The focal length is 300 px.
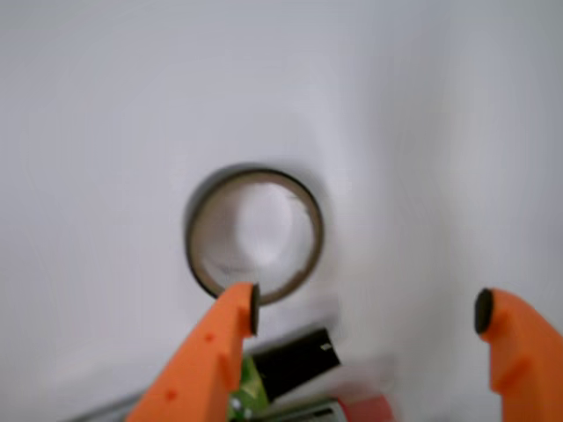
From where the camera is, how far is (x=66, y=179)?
0.091m

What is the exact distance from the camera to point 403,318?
0.526 feet

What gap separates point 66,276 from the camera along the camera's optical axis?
0.097m

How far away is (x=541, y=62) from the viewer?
157 mm

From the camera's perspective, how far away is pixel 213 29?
0.096 metres

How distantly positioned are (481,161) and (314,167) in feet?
0.316

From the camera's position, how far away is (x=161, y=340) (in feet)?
0.372

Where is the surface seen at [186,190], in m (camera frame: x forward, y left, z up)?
(0.104, 0.037, 0.009)

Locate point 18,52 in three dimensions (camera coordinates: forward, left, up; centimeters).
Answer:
(8.0, 7.5, 4.5)

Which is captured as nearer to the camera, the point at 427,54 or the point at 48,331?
the point at 48,331

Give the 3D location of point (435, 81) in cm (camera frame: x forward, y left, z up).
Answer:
(13.3, -6.4, 6.0)

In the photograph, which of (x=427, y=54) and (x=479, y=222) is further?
(x=479, y=222)

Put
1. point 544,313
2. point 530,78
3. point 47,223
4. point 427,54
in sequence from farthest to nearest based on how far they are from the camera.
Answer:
point 544,313, point 530,78, point 427,54, point 47,223

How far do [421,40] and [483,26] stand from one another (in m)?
0.038

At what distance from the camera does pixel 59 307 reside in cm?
9.8

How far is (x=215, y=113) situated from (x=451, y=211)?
4.93 inches

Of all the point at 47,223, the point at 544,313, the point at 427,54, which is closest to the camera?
the point at 47,223

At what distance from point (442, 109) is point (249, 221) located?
102 millimetres

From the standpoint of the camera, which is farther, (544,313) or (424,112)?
(544,313)

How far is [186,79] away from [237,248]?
6.1cm

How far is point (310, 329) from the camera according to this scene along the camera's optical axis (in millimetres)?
138

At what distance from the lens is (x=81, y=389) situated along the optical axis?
0.107m

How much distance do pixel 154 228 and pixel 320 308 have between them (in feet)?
0.260
